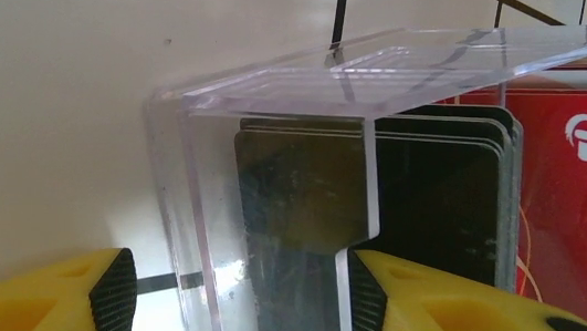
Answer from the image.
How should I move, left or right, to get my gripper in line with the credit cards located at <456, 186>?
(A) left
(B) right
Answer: (B) right
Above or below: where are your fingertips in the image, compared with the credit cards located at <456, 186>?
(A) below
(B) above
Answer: (A) below
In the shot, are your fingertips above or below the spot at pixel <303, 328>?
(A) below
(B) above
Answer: (B) above
